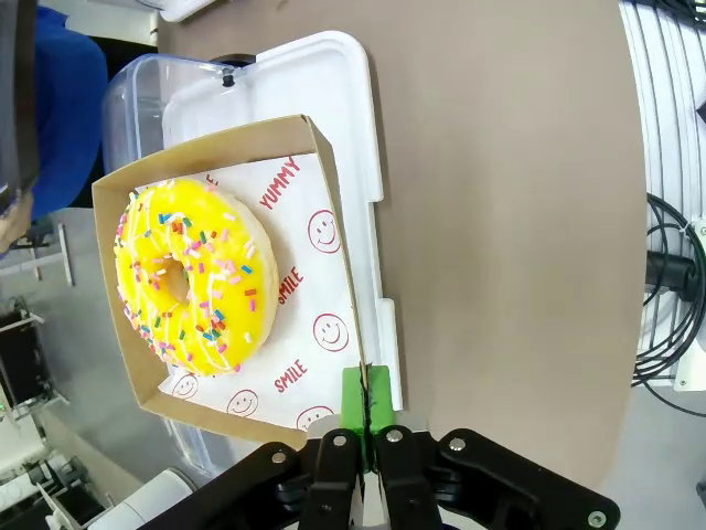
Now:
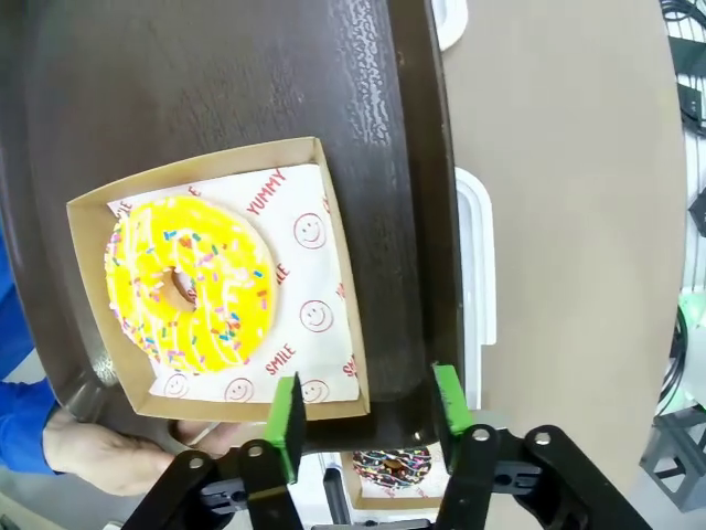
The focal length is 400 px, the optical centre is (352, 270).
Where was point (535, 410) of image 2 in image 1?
[453, 304]
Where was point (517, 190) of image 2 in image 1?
[405, 48]
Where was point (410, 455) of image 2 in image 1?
hidden
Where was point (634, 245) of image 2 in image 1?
[559, 98]
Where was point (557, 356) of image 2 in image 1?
[471, 232]
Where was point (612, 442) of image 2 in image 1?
[572, 380]
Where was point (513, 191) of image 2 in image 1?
[401, 49]
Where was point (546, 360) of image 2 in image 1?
[458, 236]
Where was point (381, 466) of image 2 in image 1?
hidden
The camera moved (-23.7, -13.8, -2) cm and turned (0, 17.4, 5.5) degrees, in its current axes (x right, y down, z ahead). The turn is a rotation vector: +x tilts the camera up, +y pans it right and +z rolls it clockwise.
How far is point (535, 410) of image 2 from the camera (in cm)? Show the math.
Match in image 1: (453, 304)
Lens distortion: too large to triangulate
Depth by eye ≈ 42.6 cm
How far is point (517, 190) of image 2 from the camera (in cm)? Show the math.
Match in image 1: (405, 48)
Lens distortion: too large to triangulate
Depth by eye ≈ 36.4 cm
